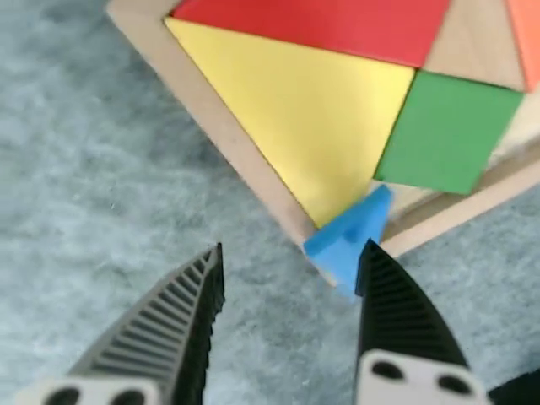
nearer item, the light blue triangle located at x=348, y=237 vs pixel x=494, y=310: the light blue triangle located at x=348, y=237
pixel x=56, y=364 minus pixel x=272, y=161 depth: 5.3 cm
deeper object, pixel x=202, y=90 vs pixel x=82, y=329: pixel x=82, y=329
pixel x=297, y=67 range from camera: 10.6 cm
